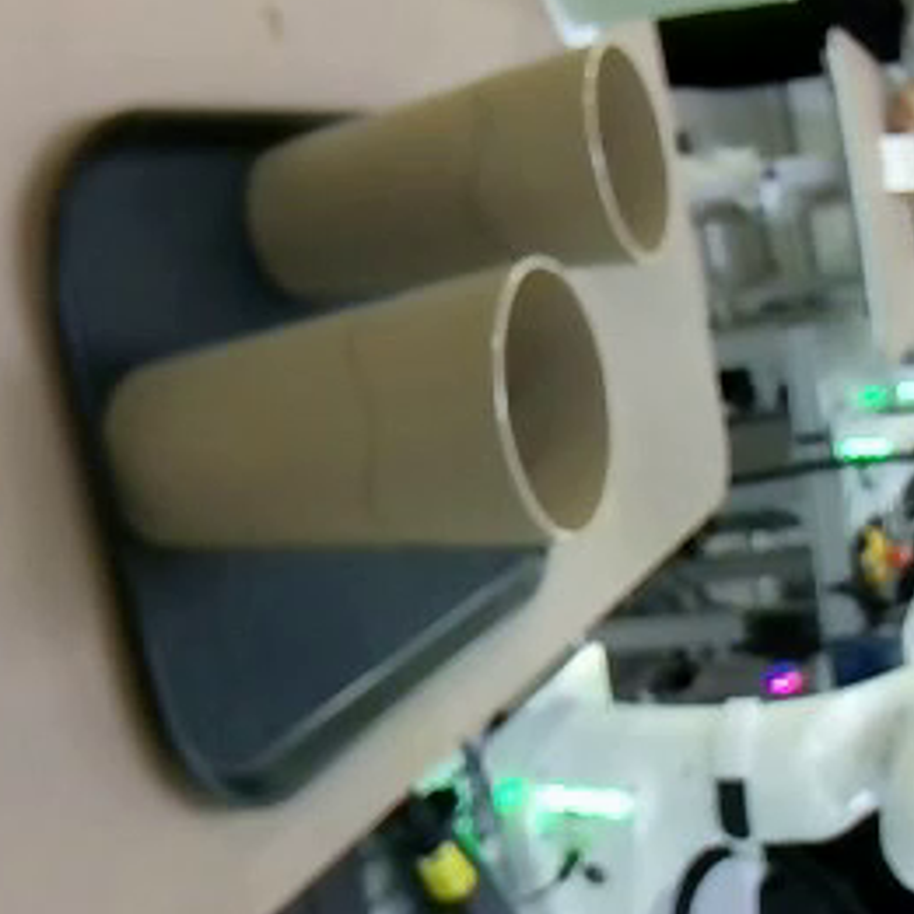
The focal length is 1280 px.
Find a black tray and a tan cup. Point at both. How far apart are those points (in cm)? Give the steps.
Black tray: pixel (271, 653), depth ~ 49.5 cm
Tan cup: pixel (435, 414), depth ~ 35.2 cm
Gap in the image plane ~ 11.7 cm
Depth gap = 49.5 - 35.2 = 14.3 cm
Straight-line distance = sqrt(gap in the image plane**2 + depth gap**2) = sqrt(11.7**2 + 14.3**2) = 18.5 cm
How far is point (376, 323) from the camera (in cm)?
37.1
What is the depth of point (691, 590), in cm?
282.0
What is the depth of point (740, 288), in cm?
278.3
